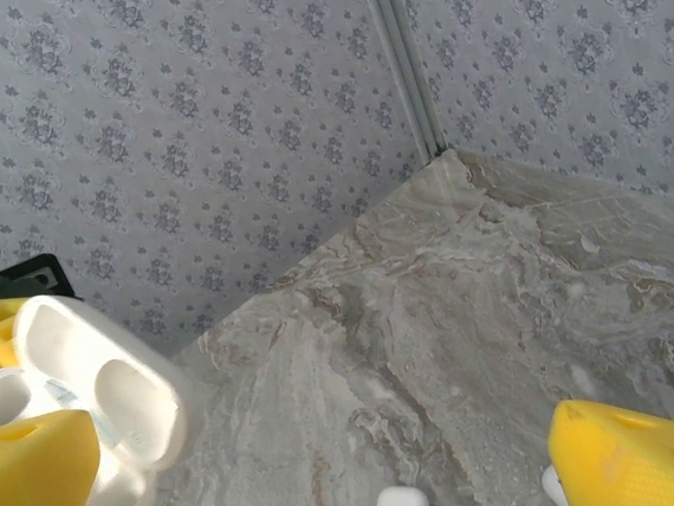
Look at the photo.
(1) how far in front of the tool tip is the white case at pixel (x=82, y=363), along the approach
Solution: 0.8 in
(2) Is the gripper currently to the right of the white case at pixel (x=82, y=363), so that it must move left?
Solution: yes
